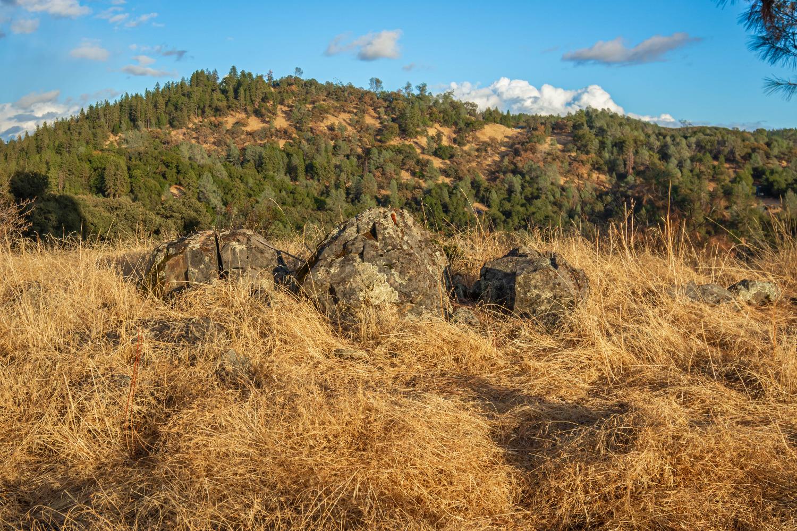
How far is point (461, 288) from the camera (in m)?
4.754
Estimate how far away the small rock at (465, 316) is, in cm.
403.1
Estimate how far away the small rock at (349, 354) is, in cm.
346.5
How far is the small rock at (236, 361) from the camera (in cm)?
311.7
